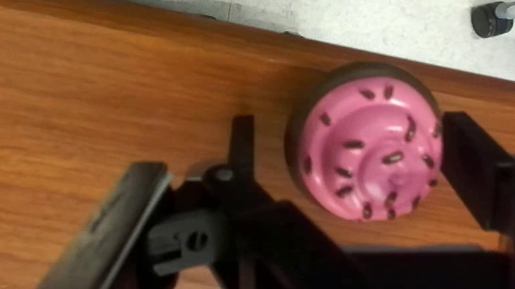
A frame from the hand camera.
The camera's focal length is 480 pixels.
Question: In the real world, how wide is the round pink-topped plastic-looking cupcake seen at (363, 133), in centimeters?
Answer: 4.6 centimeters

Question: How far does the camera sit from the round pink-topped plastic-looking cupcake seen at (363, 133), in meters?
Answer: 0.137 meters

